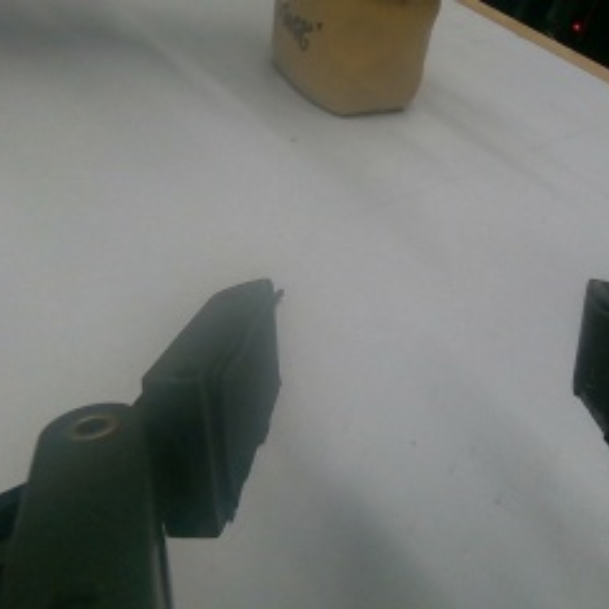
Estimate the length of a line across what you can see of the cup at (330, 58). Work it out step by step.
Real size ≈ 7.9 cm
Endpoints: (272, 58), (425, 58)
Apparent size = 425 - 272 = 153 px
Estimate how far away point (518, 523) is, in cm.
14.2
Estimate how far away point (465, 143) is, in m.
0.285
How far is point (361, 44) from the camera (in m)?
0.251
